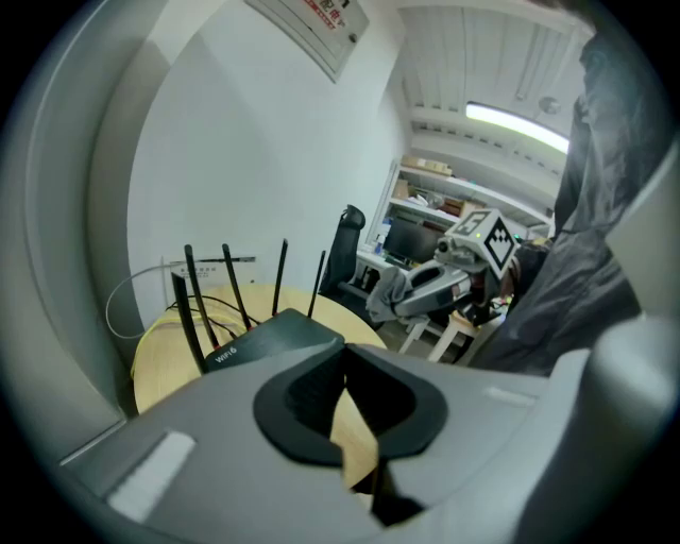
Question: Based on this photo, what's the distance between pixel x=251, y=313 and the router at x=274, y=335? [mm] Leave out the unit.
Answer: 143

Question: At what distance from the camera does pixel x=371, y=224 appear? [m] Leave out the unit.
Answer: 1.813

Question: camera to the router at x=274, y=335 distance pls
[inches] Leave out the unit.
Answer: 12.0

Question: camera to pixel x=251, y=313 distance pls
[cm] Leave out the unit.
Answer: 39.7

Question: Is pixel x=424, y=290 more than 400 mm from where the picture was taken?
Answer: no

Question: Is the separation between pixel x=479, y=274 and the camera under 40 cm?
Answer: yes

